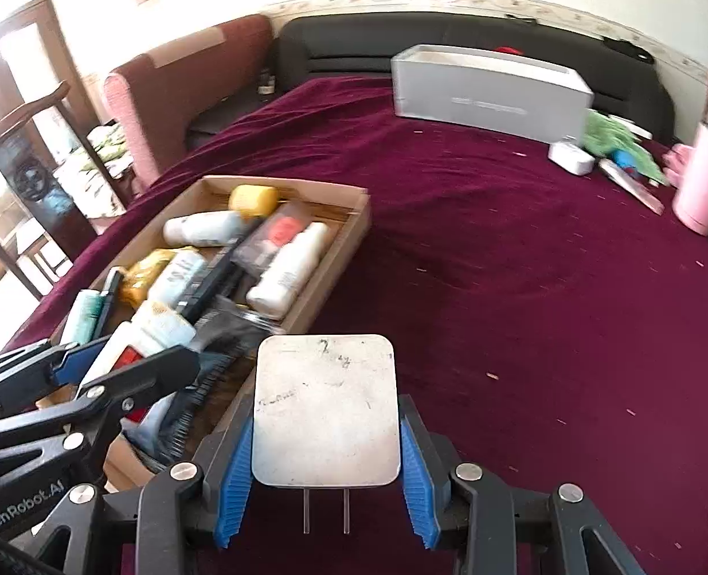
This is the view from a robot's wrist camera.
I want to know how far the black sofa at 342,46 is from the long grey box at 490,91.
Estimated: 47.9 inches.
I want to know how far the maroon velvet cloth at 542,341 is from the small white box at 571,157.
Estimated: 11.0 inches.
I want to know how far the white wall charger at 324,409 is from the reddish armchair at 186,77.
Estimated: 59.8 inches.
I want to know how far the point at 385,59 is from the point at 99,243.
Estimated: 53.6 inches.
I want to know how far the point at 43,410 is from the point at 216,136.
Estimated: 20.8 inches.
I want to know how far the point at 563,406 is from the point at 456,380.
Estimated: 3.1 inches.
